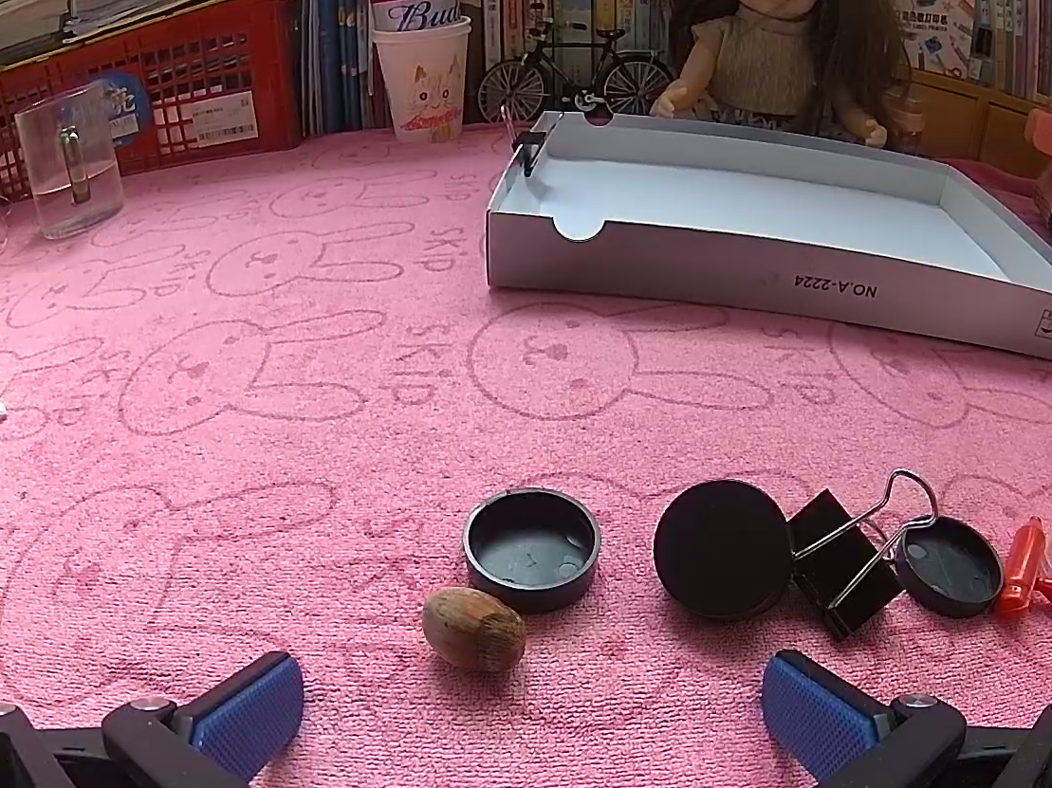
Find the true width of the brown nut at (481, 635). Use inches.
roughly 0.9in
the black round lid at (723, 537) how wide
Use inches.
roughly 1.3in
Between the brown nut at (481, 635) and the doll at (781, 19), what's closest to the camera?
the brown nut
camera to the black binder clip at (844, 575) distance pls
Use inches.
roughly 6.5in
